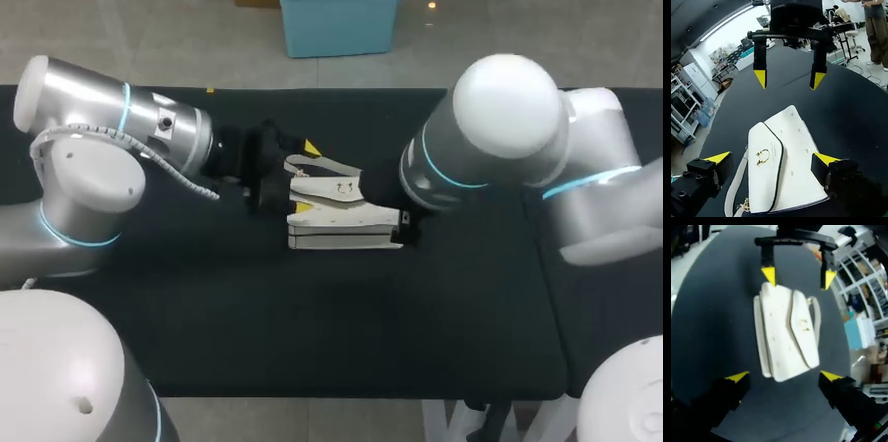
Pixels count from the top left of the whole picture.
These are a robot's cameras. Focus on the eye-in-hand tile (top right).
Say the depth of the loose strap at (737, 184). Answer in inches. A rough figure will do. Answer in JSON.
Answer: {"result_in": 9}
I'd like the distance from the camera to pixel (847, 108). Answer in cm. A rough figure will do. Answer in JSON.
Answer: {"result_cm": 25}
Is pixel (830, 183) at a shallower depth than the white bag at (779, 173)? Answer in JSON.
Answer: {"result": true}
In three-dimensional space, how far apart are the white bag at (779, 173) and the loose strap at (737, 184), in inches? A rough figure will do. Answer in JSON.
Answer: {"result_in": 6}
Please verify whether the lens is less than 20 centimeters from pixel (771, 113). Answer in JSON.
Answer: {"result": false}
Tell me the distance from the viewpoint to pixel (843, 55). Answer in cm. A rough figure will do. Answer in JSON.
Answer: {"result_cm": 183}
